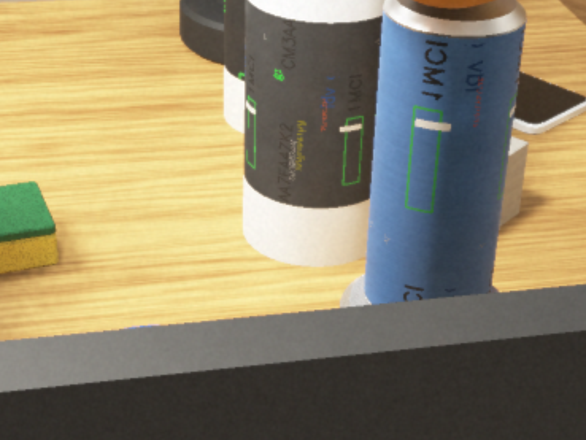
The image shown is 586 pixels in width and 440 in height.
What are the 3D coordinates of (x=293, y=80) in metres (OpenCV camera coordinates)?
(0.000, -0.077, 0.710)

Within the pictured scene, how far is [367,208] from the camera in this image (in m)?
0.762

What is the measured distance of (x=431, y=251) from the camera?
499 millimetres

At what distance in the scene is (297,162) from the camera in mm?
734

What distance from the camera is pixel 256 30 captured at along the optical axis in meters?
0.714

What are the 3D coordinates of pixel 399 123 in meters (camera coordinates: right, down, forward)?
(0.040, -0.036, 0.480)

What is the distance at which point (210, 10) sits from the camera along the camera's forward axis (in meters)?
1.028

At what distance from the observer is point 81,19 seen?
1.095 meters

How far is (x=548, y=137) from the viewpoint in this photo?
92.8 centimetres

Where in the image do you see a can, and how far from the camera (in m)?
[440, 146], 0.476 m

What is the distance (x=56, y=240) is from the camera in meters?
0.753
